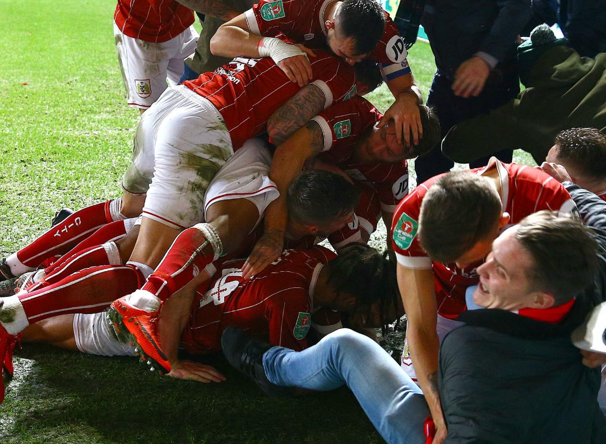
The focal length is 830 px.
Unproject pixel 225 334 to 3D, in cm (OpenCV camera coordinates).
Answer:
(-27, 39, 293)

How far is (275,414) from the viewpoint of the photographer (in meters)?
2.79

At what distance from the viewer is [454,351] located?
199 cm

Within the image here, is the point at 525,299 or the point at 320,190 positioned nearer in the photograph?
the point at 525,299

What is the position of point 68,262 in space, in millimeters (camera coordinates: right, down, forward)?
(-917, 159, 3276)

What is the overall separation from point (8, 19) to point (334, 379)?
36.9 feet

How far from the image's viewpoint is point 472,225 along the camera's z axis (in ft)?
6.77

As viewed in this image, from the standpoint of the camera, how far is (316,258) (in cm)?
307

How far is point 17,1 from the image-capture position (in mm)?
14706

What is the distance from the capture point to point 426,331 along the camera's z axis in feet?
7.51

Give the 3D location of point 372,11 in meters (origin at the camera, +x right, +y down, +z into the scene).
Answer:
(0.27, -0.81, 3.18)

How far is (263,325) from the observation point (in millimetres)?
2965

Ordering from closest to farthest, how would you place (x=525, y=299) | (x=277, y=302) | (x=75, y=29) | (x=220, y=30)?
(x=525, y=299)
(x=277, y=302)
(x=220, y=30)
(x=75, y=29)

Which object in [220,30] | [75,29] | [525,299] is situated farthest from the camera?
[75,29]

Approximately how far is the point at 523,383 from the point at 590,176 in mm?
1193

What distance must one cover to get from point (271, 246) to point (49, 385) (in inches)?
35.6

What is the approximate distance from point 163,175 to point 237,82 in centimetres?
47

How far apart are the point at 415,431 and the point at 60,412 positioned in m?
1.19

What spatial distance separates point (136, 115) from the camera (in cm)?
697

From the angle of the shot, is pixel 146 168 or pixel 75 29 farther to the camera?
pixel 75 29

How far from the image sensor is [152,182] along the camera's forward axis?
3264 mm

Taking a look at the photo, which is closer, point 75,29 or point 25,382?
point 25,382

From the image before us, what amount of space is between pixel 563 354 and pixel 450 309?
0.68 meters
